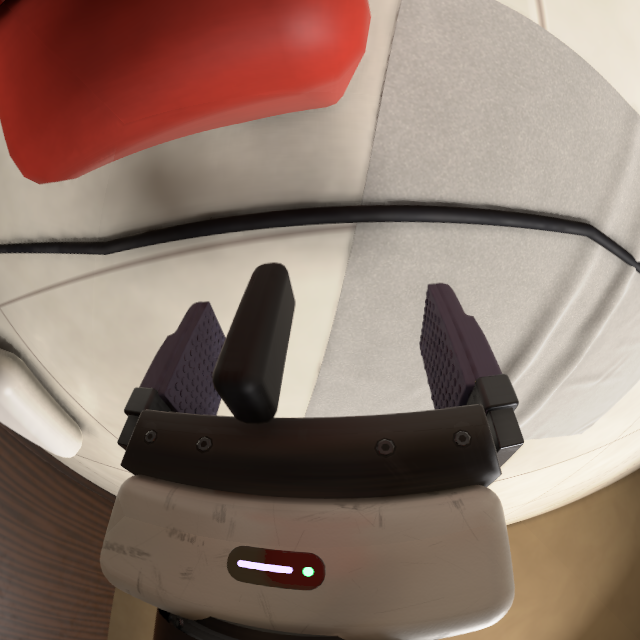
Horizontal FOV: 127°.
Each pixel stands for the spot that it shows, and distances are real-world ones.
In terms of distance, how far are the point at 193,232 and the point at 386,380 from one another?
19.8cm

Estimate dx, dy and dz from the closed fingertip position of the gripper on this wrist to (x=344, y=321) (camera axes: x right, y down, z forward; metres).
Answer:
(0.018, -0.001, 0.078)

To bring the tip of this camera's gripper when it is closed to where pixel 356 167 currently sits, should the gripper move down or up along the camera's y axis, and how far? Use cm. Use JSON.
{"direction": "up", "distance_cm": 8.3}

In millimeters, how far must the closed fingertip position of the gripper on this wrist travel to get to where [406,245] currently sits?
80

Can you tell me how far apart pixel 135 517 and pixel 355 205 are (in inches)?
6.42

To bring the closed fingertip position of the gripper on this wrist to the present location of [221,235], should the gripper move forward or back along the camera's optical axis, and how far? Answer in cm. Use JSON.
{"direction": "forward", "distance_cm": 3.8}

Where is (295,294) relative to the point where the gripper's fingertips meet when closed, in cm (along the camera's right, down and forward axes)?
(-1.6, -2.0, 6.6)

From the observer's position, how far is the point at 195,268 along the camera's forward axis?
186 millimetres

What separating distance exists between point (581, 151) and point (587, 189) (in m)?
0.028

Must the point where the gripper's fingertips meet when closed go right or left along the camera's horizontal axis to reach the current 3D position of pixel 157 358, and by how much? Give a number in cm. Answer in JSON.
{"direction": "left", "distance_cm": 6.2}

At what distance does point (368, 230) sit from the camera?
16.2cm

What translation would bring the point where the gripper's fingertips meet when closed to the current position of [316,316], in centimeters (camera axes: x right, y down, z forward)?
(-0.2, -0.5, 7.8)

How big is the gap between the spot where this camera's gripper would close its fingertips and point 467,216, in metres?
0.104

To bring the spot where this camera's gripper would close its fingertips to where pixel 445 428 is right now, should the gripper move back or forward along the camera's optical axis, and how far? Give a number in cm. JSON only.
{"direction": "back", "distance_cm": 7.3}

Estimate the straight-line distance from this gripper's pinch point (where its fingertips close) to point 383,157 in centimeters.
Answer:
9.3

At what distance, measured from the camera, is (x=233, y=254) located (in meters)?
0.178

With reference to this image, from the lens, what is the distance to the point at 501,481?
520 mm

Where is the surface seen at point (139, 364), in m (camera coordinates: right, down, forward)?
(-0.192, 0.047, 0.265)

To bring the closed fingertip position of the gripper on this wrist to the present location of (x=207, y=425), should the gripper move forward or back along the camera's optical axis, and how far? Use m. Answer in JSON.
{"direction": "back", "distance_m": 0.064}

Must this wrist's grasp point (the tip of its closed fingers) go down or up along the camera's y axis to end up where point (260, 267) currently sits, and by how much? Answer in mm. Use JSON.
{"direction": "up", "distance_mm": 17}
